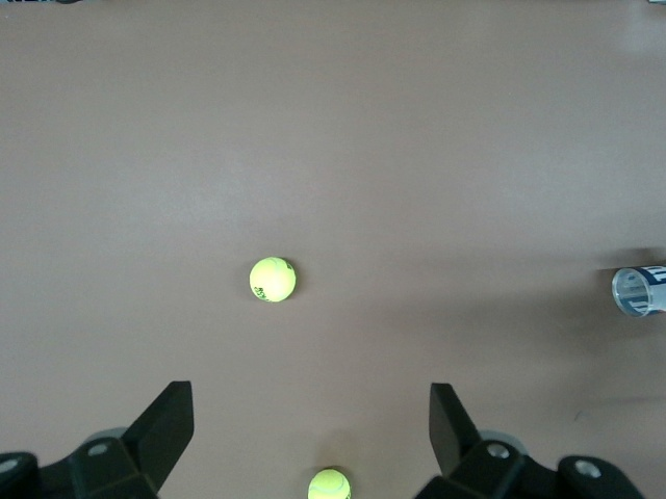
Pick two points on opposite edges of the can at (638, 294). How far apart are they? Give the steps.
True size ~ 7.3 cm
Endpoints: (638, 267), (638, 316)
Apparent size = 316 - 267 = 49 px
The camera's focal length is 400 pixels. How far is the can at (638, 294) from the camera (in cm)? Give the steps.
Distance from the camera = focal length * true size / apparent size = 400 * 7.3 / 49 = 59.6 cm
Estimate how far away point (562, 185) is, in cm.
63.1
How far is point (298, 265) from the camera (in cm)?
64.4
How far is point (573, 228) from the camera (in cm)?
63.6
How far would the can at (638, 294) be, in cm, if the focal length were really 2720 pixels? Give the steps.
Distance from the camera = focal length * true size / apparent size = 2720 * 7.3 / 49 = 405.2 cm
